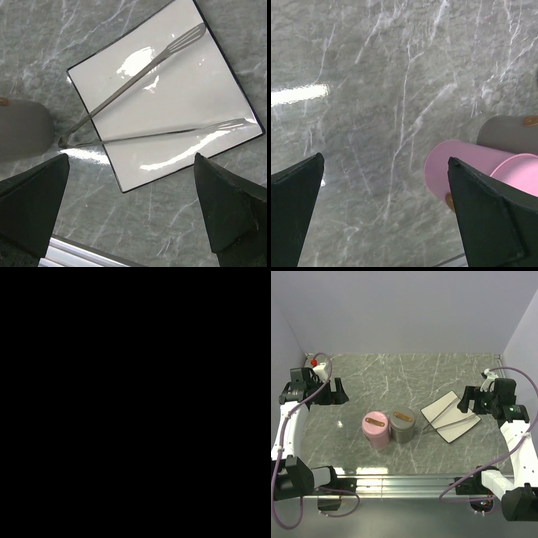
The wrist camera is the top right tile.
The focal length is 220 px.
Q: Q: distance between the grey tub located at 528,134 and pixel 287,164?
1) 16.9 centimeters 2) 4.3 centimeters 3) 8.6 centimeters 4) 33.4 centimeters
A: 4) 33.4 centimeters
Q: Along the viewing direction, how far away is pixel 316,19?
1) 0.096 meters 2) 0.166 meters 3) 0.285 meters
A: 3) 0.285 meters
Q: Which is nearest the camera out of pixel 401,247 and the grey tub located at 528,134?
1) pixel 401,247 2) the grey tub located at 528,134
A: 2) the grey tub located at 528,134
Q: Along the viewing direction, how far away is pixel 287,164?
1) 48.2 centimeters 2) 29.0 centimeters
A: 2) 29.0 centimeters
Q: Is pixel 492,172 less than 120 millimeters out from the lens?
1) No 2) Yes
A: 1) No
